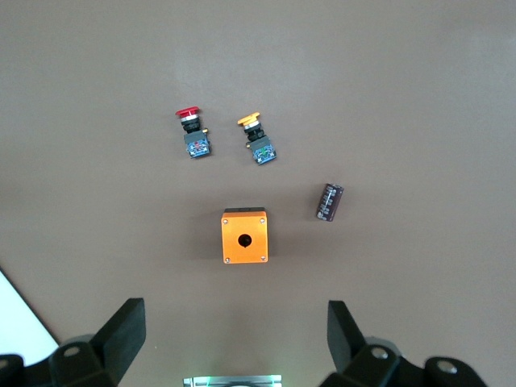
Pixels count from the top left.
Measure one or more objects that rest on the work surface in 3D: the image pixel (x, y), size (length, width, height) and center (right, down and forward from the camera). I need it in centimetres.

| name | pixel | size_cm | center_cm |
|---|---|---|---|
| orange control box | [244, 235] | [8.4, 7.1, 6.4] | [-2.2, 6.5, 53.1] |
| black cylindrical capacitor | [329, 202] | [6.4, 2.9, 2.9] | [12.2, 1.4, 54.0] |

